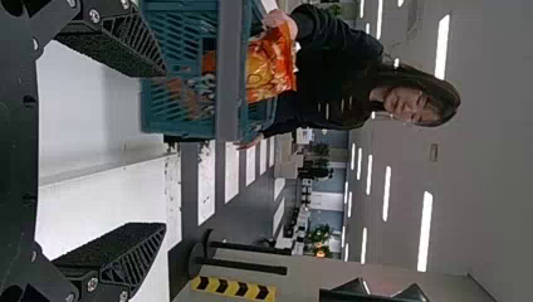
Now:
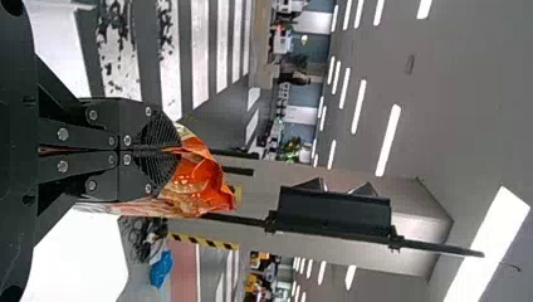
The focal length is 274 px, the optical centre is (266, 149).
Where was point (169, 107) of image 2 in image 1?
[203, 204]
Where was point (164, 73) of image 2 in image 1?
[201, 173]
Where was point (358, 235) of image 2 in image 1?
out of view
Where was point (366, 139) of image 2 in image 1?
[400, 227]
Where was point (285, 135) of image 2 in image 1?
[312, 222]
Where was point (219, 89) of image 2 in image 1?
[248, 183]
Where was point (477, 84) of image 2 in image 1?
[509, 173]
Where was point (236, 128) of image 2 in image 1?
[264, 219]
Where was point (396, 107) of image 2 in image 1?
[428, 194]
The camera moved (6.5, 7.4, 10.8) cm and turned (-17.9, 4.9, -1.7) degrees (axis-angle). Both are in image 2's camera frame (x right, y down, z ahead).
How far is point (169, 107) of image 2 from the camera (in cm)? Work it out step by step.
In image 1: (203, 204)
Lens distortion: small
With the camera's turn undone = (203, 204) rotated by (17.9, -4.9, 1.7) degrees = (178, 115)
Shift in x = 178 - 169 = 9 px, too small to triangulate
Estimated depth ≈ 261.9 cm
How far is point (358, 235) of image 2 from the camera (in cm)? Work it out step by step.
In image 1: out of view, so can't triangulate
Estimated depth ≈ 165.8 cm
